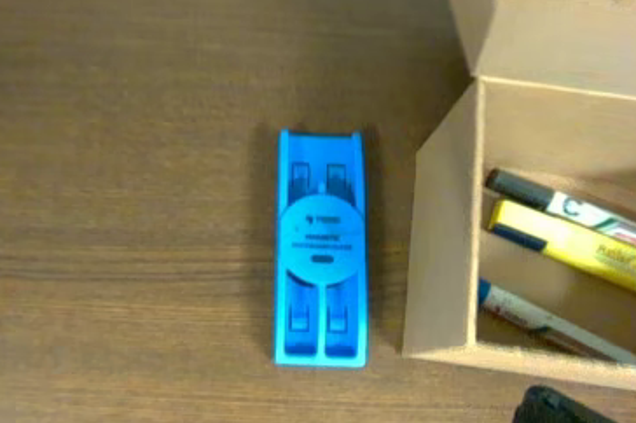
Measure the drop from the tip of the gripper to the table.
I'd estimate 0.256 meters.
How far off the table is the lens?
It's 0.357 meters up.
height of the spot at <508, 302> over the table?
It's 0.015 meters up.
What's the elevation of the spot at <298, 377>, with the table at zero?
Its height is 0.000 meters.
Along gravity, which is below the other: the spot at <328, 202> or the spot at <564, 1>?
The spot at <328, 202> is lower.
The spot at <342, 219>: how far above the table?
It's 0.028 meters up.
